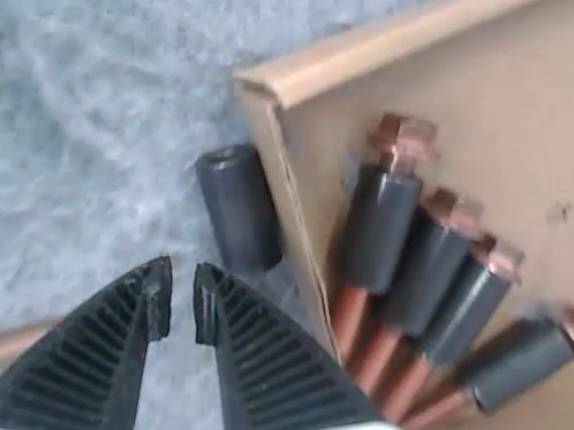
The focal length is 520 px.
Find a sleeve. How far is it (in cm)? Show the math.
Pixel: (240, 209)
Edges: (222, 147), (259, 272)
Size in the image = √((259 − 222)² + (272 − 147)²) = 130 px
Physical size ≈ 3.5 cm
Distance from the camera = focal length × physical size ÷ size in the image = 520 × 3.5 ÷ 130 = 14.0 cm
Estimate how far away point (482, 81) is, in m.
0.151
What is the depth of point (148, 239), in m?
0.144
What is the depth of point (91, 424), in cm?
7.7
